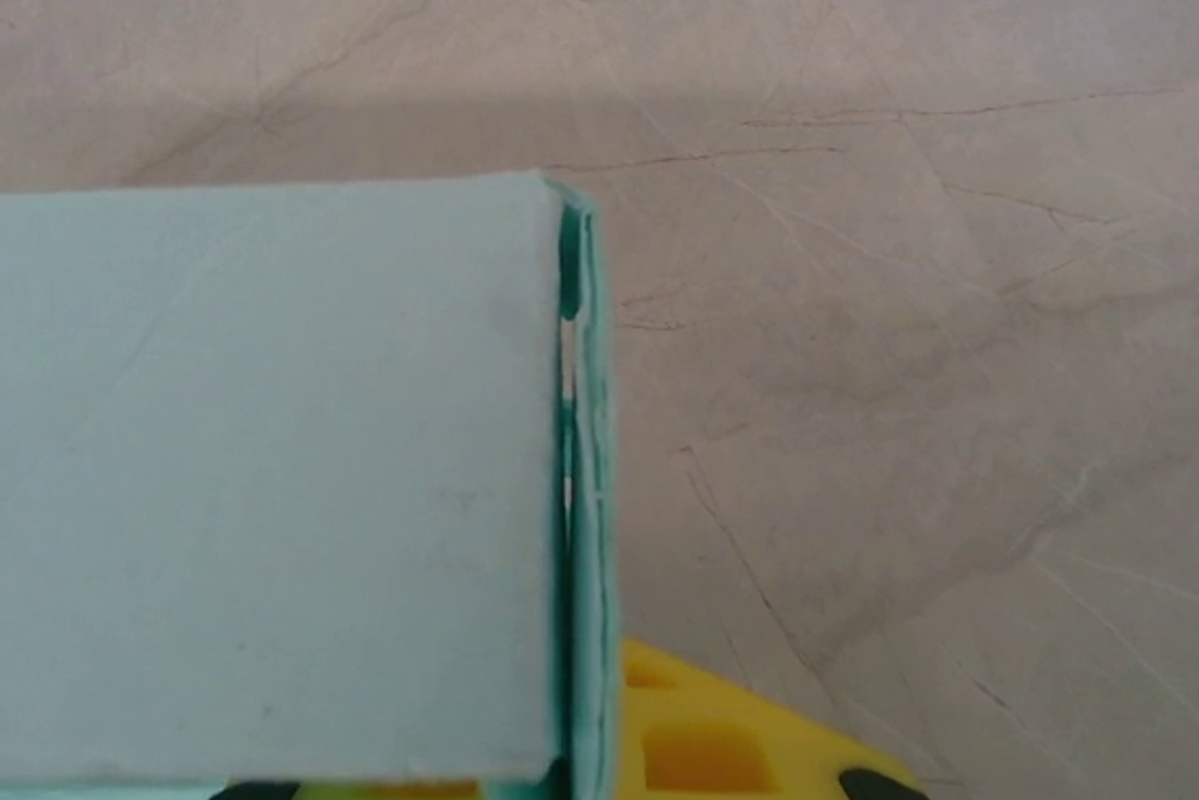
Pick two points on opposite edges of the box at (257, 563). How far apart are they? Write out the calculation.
True size ~ 4.5 cm
Edge pixels: (257, 188), (257, 778)
Apparent size = 778 - 188 = 590 px
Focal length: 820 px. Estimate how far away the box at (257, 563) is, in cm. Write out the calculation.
Depth = focal length * true size / apparent size = 820 * 4.5 / 590 = 6.3 cm
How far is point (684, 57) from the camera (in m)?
0.17
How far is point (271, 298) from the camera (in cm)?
6.4
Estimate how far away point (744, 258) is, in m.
0.15
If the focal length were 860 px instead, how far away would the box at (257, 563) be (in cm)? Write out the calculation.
Depth = focal length * true size / apparent size = 860 * 4.5 / 590 = 6.6 cm
